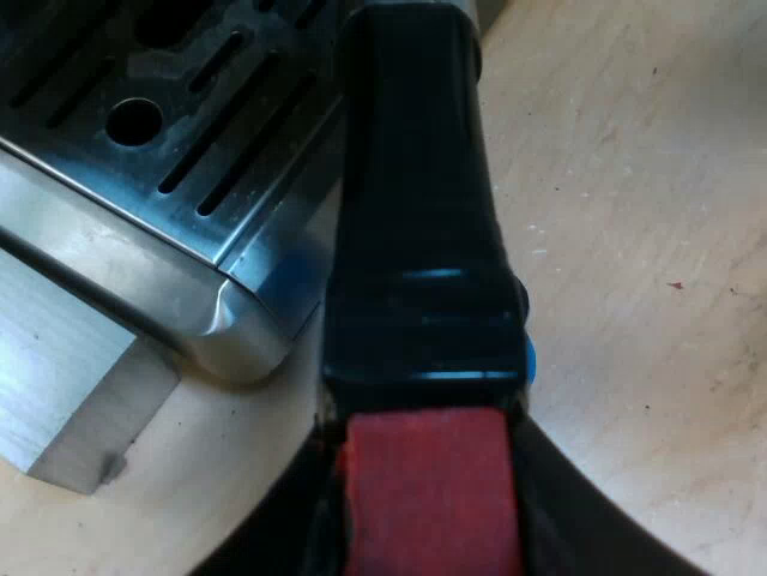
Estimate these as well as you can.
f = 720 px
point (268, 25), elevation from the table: 5.7 centimeters
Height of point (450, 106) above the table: 17.4 centimeters
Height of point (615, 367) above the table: 0.0 centimeters
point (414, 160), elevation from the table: 17.6 centimeters
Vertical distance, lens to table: 26.8 centimeters
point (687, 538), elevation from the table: 0.0 centimeters
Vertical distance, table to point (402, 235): 17.9 centimeters
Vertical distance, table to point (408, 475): 18.3 centimeters
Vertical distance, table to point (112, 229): 5.6 centimeters
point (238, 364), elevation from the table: 2.9 centimeters
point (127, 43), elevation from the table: 5.8 centimeters
